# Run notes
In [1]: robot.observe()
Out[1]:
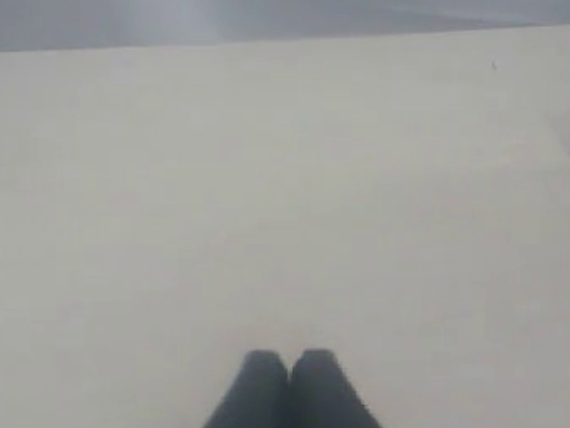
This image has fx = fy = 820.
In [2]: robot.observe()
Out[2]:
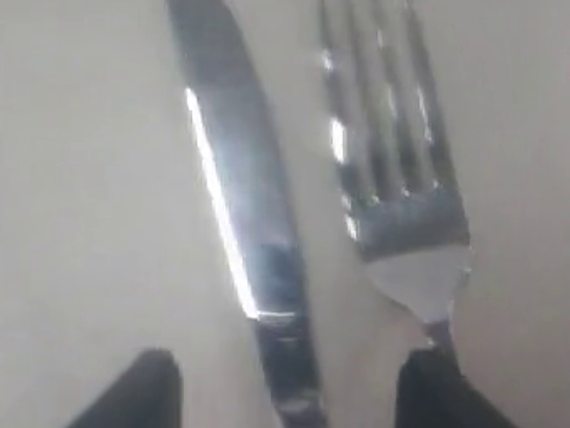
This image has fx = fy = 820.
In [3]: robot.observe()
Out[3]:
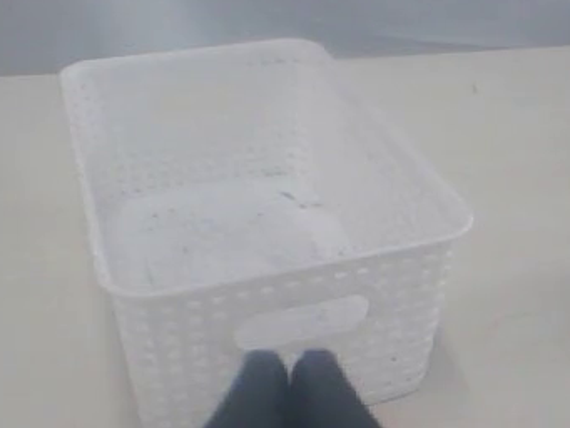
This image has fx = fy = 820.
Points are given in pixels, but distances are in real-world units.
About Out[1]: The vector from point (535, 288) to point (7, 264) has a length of 272 millimeters.
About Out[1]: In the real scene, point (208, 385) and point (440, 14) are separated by 469 millimeters, point to point.
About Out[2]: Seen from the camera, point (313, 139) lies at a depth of 195 millimeters.
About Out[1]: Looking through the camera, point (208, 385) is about 362 millimeters away.
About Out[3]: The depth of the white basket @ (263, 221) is 482 millimeters.
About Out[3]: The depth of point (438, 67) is 673 millimeters.
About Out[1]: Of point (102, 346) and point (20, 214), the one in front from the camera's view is point (102, 346).
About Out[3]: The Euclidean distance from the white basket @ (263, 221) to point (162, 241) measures 60 millimeters.
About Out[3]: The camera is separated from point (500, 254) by 457 millimeters.
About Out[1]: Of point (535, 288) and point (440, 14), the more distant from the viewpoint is point (440, 14).
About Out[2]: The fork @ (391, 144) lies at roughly 193 millimeters from the camera.
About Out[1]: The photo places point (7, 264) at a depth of 436 millimeters.
